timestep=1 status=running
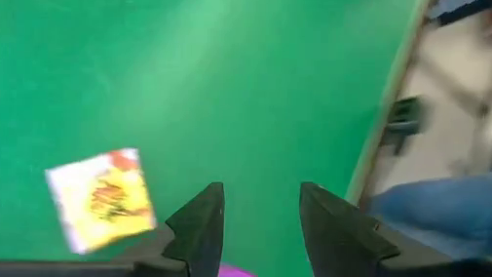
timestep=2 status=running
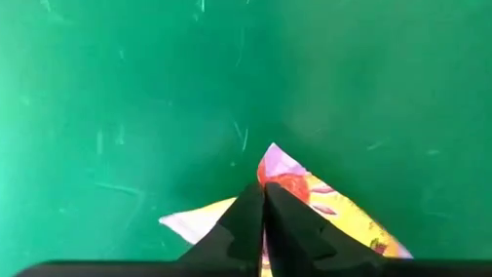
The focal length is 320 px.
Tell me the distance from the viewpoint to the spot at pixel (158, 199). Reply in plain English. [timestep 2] 139 millimetres.
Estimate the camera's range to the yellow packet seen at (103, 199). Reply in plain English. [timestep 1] 305 millimetres, roughly.
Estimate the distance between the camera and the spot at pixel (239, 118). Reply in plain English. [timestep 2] The camera is 124 millimetres from the spot at pixel (239, 118).
